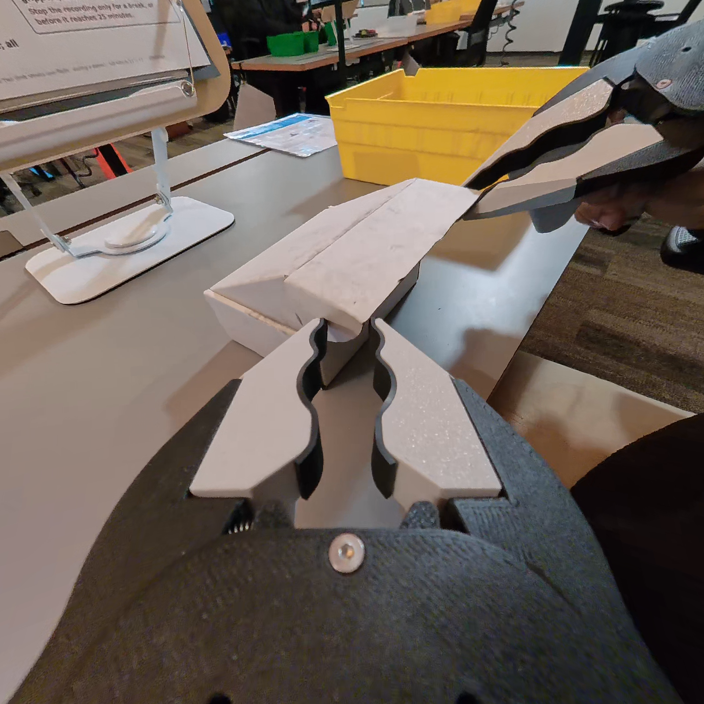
What is the distance between the camera and the yellow bin located at 430,125?
Options: 65.1 cm | 222.6 cm | 120.4 cm | 35.2 cm
35.2 cm
Need depth of the white mailer box located at 327,263 from the camera.
Options: 15.6 cm | 2.7 cm | 8.8 cm | 4.9 cm
15.6 cm
How far off is the grey table located at 114,381 from whoever took this picture?
Options: 24.0 cm | 11.6 cm
24.0 cm
Tell me the distance between the camera and the point at 590,121.
Options: 18.2 cm | 9.1 cm
18.2 cm
